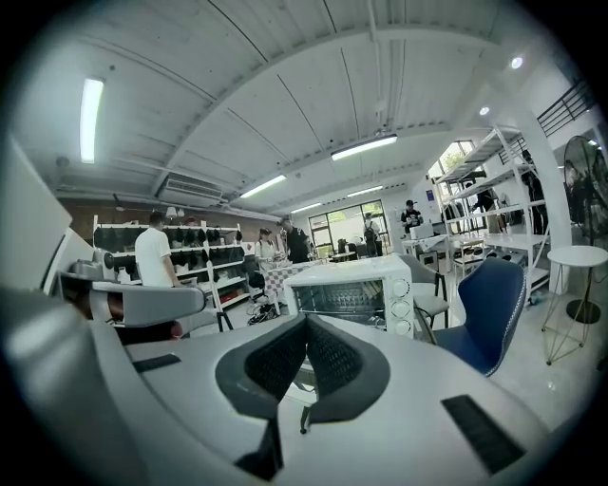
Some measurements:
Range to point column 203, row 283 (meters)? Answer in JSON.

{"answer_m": 2.365}

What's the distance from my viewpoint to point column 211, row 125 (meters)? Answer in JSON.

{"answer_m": 1.435}

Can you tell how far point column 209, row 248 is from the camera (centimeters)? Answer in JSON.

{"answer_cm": 265.4}

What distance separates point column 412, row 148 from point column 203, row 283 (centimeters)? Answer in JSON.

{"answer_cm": 552.2}

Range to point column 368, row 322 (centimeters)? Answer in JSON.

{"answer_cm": 46.7}

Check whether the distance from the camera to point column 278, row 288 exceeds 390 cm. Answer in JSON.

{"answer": false}

